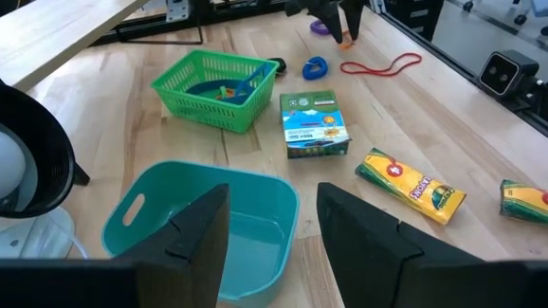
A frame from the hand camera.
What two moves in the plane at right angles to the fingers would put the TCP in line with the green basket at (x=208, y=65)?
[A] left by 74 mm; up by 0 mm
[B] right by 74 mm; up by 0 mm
A
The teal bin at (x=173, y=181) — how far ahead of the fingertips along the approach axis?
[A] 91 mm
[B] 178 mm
B
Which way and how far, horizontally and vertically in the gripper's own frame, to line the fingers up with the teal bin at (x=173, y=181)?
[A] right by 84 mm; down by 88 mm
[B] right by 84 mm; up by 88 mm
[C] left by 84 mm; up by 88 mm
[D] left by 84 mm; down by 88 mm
D
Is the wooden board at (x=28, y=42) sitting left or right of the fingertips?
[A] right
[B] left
B
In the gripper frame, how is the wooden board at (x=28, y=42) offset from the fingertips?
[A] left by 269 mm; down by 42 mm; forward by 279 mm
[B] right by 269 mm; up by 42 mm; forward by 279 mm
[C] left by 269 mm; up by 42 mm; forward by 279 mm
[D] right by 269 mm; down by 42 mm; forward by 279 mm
C
